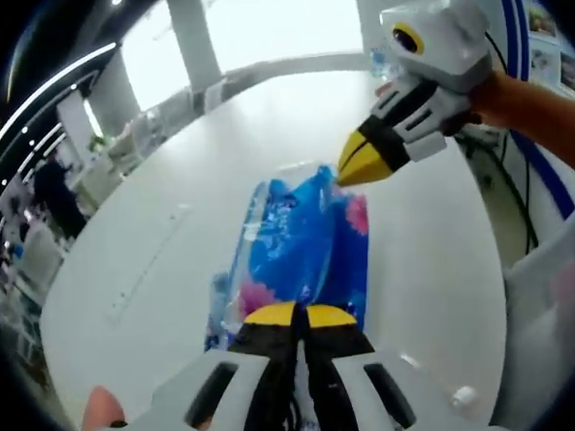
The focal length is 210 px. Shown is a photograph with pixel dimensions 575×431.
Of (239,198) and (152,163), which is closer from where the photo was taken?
(239,198)

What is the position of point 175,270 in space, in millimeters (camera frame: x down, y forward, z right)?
(91, 296, -187)

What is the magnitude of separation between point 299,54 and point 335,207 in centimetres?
235.8

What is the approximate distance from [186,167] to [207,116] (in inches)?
24.20

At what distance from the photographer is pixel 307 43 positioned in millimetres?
1606

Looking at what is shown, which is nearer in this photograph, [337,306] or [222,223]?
[337,306]

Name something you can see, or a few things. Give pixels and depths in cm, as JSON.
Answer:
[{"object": "blue plastic packet", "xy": [305, 245], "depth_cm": 13.9}, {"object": "white table", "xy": [174, 211], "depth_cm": 41.3}]

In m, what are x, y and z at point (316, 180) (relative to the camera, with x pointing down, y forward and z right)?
(-0.029, 0.169, 0.024)

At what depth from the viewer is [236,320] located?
12.4cm

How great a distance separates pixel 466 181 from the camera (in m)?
0.288

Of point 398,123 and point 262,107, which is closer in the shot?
point 398,123

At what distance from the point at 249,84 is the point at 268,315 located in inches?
106.31

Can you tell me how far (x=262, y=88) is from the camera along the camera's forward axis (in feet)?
4.052

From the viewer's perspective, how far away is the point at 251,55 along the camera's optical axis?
6.249 ft

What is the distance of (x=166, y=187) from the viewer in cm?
50.5

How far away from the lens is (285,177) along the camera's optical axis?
0.402m

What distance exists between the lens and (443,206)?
266 millimetres
